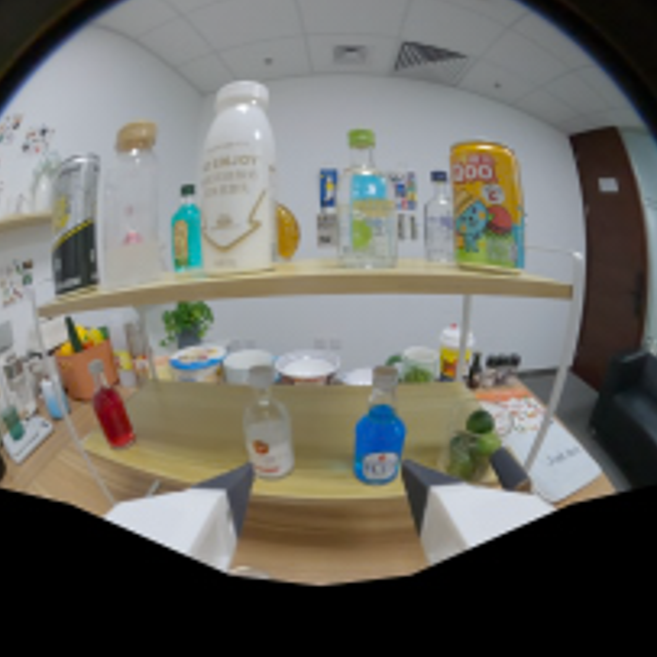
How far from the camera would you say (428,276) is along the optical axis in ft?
0.477

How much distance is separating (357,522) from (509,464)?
25.1 centimetres

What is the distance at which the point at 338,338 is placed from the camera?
2.126 m

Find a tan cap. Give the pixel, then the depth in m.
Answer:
(137, 137), 0.145 m

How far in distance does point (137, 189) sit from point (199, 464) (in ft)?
0.809

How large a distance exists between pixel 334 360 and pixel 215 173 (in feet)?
1.808

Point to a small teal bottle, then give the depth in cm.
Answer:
(189,231), 26.6 cm

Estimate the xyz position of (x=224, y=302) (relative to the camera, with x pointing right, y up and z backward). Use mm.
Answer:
(-793, 201, -2067)

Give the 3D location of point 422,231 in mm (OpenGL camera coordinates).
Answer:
(672, 693, -1861)

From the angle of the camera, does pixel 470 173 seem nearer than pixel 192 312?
Yes

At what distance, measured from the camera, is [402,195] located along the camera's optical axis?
1795mm

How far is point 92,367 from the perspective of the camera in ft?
0.673

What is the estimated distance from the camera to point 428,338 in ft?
6.876

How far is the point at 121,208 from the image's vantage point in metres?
0.154

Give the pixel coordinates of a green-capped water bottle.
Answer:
(367, 195)

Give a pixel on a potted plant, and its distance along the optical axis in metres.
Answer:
(189, 322), 1.329 metres

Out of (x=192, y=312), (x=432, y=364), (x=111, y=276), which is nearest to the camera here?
(x=111, y=276)

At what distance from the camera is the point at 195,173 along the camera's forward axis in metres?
1.771

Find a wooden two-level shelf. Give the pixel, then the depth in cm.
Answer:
(322, 286), 15.0 cm

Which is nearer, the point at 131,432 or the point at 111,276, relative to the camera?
the point at 111,276

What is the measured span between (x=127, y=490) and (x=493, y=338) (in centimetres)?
245.9

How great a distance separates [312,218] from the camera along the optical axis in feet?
6.147

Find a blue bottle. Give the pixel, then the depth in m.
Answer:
[380,445], 0.195 m
